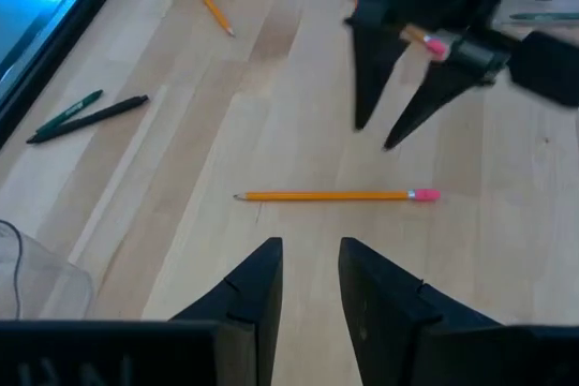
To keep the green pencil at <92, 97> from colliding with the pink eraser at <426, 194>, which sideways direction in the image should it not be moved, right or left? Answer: Right
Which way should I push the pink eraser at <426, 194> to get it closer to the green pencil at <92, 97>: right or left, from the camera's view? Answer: Left
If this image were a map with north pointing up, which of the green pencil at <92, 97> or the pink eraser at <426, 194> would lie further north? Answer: The green pencil
